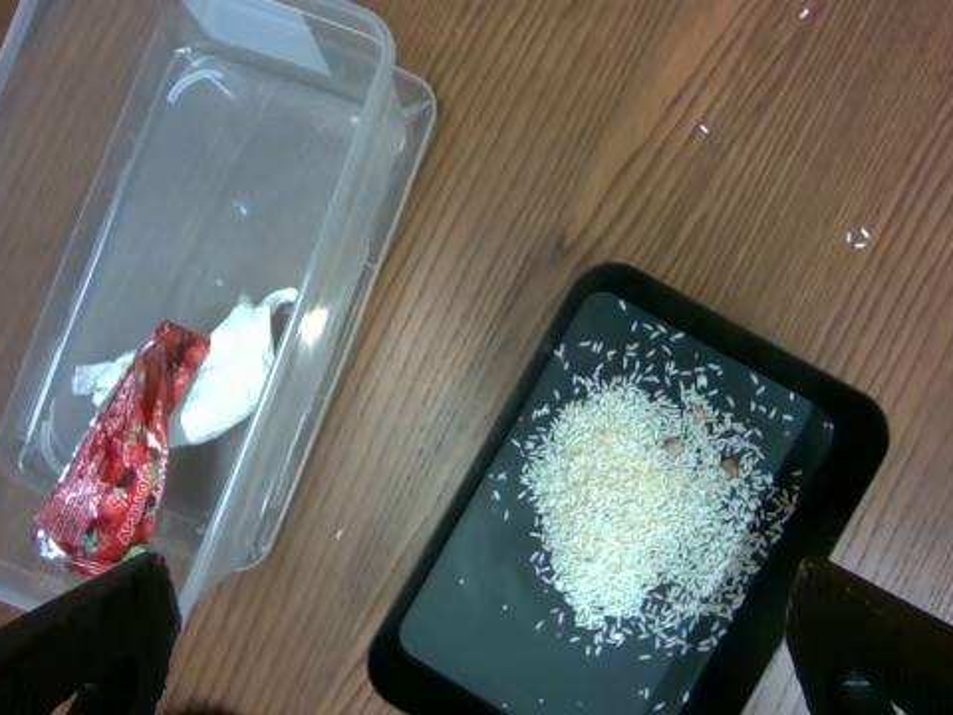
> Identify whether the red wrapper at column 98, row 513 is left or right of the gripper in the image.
Left.
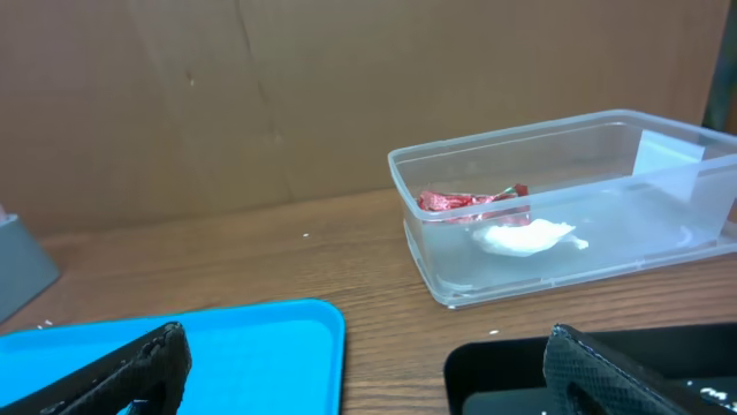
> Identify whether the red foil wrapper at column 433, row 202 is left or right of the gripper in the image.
Right.
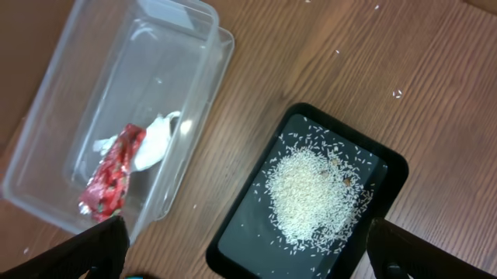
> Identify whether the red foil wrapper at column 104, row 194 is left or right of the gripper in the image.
Left.
